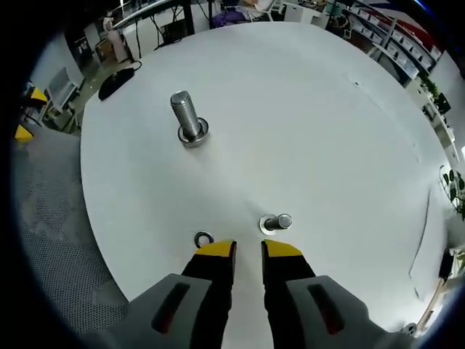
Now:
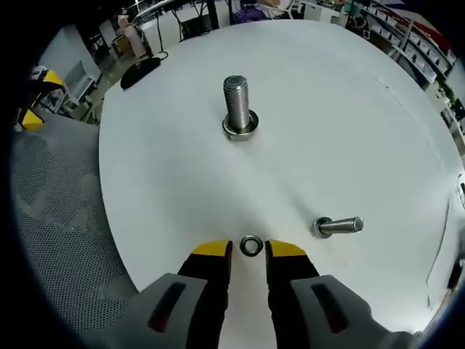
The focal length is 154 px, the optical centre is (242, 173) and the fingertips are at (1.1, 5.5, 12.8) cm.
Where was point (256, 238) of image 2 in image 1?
[208, 233]
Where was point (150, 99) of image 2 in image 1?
[123, 110]
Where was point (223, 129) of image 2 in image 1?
[178, 137]
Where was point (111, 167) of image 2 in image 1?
[93, 175]
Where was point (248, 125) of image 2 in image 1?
[199, 132]
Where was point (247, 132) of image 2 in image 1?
[199, 139]
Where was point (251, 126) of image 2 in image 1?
[201, 133]
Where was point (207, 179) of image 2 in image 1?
[167, 183]
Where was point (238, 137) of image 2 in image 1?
[192, 144]
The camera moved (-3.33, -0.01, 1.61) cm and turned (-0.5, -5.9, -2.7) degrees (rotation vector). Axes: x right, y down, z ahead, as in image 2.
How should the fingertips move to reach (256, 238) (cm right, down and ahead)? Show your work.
In image 1: (208, 233)
Lens distortion: too large to triangulate
Depth ≈ 12.4 cm
Right of the camera ≈ 1.2 cm
Down from the camera ≈ 5.5 cm
Offset = (right, down, depth) - fingertips = (1.2, 5.5, 12.4) - (1.1, 5.5, 12.8) = (0.1, 0.0, -0.4) cm
Between the fingers? yes
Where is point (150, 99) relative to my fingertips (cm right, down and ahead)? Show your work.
In image 1: (123, 110)
Lens distortion: too large to triangulate
Depth ≈ 20.5 cm
Right of the camera ≈ -15.9 cm
Down from the camera ≈ -12.8 cm
Offset = (right, down, depth) - fingertips = (-15.9, -12.8, 20.5) - (1.1, 5.5, 12.8) = (-17.0, -18.3, 7.7) cm
Between the fingers? no
